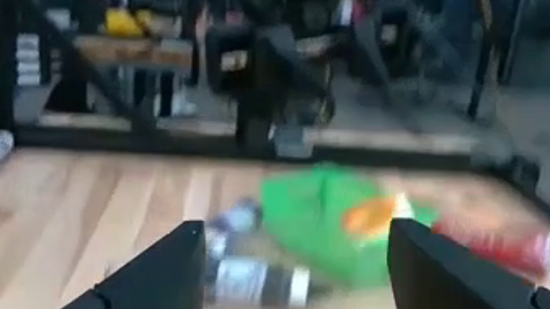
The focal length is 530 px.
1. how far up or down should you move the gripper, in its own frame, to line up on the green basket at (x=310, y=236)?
For the arm to point straight at the green basket at (x=310, y=236), its up/down shift in the tool frame is 18.9 cm down.
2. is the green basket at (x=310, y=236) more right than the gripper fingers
yes
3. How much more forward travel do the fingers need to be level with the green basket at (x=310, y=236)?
Only counting the approach direction, the green basket at (x=310, y=236) is forward of the fingertip plane by 34.5 cm.
